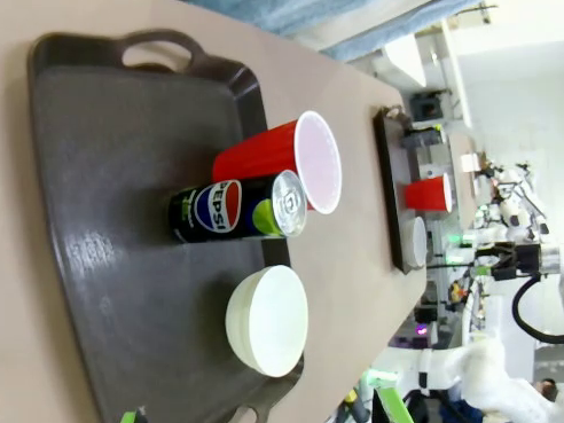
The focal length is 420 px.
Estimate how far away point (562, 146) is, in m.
3.761
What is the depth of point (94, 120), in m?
0.310
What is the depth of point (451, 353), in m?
1.021
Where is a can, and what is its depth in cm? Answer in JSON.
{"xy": [237, 208], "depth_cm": 31.2}
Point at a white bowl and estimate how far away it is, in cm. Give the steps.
Pixel: (266, 320)
Opposite edges: (266, 267), (266, 375)
Apparent span = 375 - 267 = 108 px
Real span ≈ 10.4 cm
Distance = focal length × real span / apparent span = 420 × 10.4 / 108 = 40.4 cm
